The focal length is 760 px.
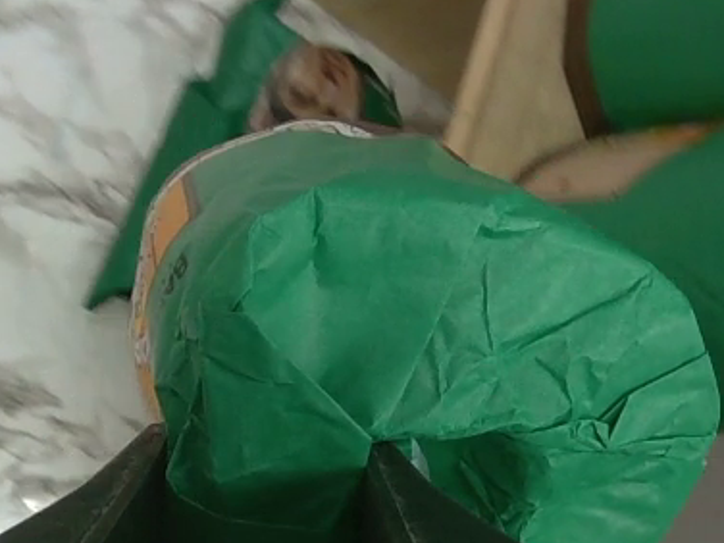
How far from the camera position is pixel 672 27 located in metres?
0.32

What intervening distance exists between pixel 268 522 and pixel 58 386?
34.6 cm

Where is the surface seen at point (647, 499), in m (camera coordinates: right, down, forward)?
(0.056, 0.045, 0.151)

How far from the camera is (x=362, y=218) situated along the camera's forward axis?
12.5cm

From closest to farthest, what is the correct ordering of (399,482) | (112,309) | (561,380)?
(399,482), (561,380), (112,309)

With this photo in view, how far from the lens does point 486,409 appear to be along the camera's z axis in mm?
134

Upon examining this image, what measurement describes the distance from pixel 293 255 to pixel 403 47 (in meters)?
0.47

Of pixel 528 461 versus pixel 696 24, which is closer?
pixel 528 461

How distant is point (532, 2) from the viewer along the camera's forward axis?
353 millimetres

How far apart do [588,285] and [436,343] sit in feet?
0.10

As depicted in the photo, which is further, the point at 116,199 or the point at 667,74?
the point at 116,199

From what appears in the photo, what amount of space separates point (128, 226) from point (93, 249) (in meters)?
0.04

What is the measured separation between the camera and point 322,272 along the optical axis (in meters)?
0.12

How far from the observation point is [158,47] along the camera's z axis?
18.35 inches

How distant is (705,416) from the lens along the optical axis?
0.494ft

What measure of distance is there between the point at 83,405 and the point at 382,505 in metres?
0.38

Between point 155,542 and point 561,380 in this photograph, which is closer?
point 155,542

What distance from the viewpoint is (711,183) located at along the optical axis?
26.4 cm

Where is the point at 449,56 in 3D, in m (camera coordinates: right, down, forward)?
(0.060, -0.149, 0.551)

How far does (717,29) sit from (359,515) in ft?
0.86

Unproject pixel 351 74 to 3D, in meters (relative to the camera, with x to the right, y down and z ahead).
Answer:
(-0.008, -0.121, 0.480)

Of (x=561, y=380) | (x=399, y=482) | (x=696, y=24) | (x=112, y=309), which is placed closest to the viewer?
(x=399, y=482)

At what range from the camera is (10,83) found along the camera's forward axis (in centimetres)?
41.0
